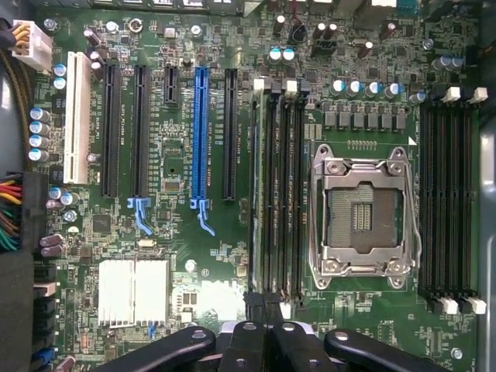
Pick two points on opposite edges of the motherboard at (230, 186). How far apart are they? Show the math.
Actual size ≈ 30.2 cm
Opposite edges: (50, 186), (474, 186)
Apparent size = 474 - 50 = 424 px
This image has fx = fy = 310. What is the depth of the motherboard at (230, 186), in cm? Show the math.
Depth = focal length × actual size / apparent size = 310 × 30.2 / 424 = 22.1 cm
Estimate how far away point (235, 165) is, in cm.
21.6
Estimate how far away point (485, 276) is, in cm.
22.0
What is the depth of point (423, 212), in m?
0.219
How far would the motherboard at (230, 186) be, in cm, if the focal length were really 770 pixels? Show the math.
Depth = focal length × actual size / apparent size = 770 × 30.2 / 424 = 54.8 cm
